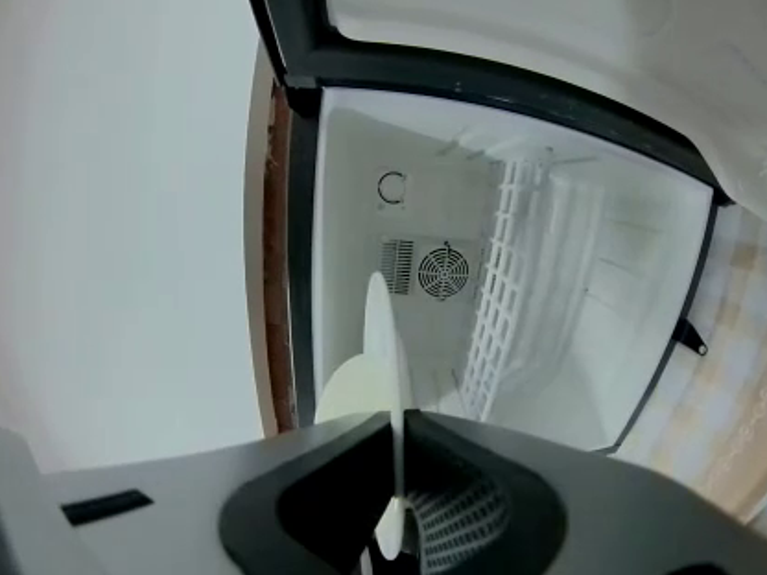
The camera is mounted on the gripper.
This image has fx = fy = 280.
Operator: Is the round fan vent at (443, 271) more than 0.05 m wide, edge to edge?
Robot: Yes.
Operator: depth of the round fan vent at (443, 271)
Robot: Approx. 0.436 m.
